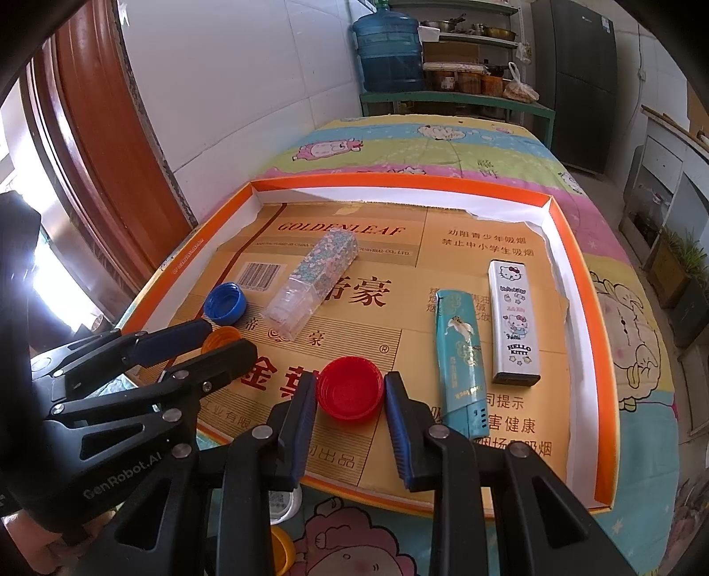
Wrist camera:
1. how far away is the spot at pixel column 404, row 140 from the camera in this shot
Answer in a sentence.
The spot at pixel column 404, row 140 sits 14.8 inches from the camera.
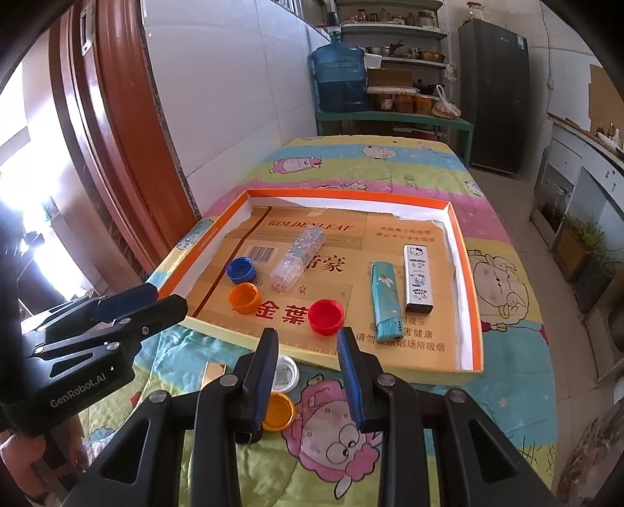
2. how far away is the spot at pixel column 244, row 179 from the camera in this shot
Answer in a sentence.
The spot at pixel column 244, row 179 sits 18.9 inches from the camera.
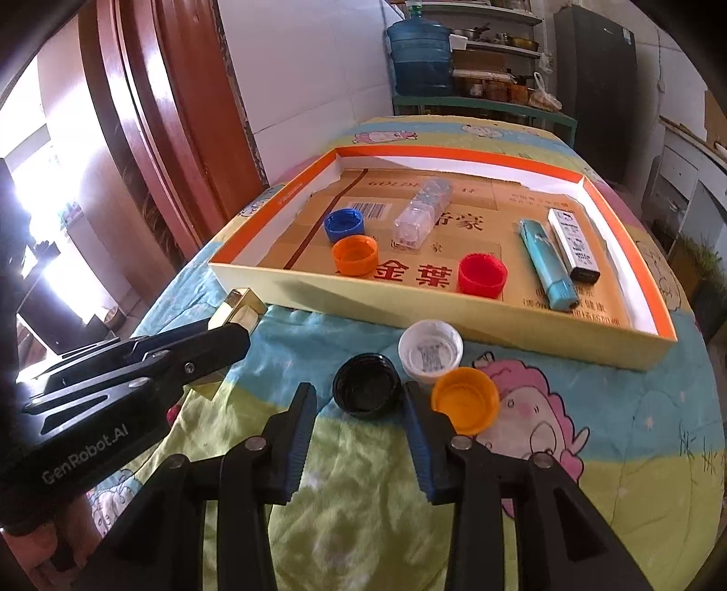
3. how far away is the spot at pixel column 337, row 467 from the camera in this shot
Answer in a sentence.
The spot at pixel column 337, row 467 sits 4.3 inches from the camera.
